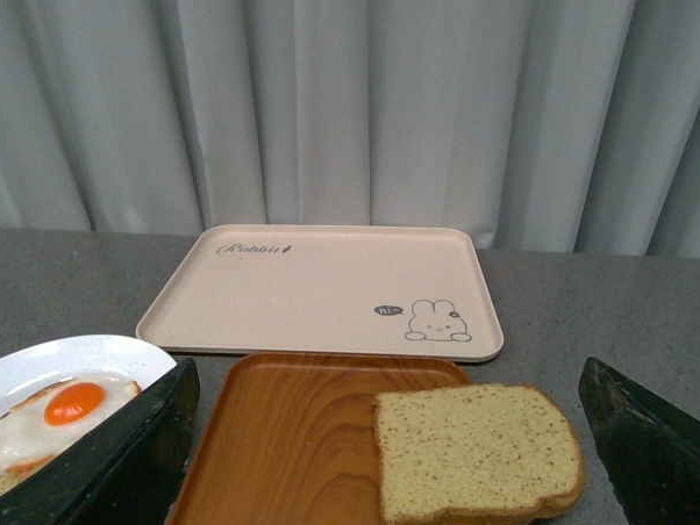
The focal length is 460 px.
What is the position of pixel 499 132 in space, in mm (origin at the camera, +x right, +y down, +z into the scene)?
(184, -160, 573)

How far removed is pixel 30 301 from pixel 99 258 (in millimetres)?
106

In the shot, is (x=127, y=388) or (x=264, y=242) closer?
(x=127, y=388)

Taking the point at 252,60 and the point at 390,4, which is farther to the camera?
the point at 252,60

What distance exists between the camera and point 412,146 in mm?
601

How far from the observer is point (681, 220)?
2.045 feet

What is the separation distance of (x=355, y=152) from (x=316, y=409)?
33.9cm

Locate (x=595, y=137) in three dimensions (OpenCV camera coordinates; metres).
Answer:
(0.300, -0.153, 0.566)

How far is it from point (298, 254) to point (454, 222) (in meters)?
0.221

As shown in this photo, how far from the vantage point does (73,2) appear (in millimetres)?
535

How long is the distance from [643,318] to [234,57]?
1.818ft

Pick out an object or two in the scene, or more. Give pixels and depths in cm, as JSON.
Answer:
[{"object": "orange wood-grain tray", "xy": [290, 447], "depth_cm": 36.7}]

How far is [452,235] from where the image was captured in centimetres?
65.3

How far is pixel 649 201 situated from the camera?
60.5 cm

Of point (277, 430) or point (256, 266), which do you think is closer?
point (277, 430)

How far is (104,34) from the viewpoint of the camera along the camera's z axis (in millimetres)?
545

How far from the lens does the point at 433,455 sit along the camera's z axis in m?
0.333

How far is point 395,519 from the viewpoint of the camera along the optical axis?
0.298m
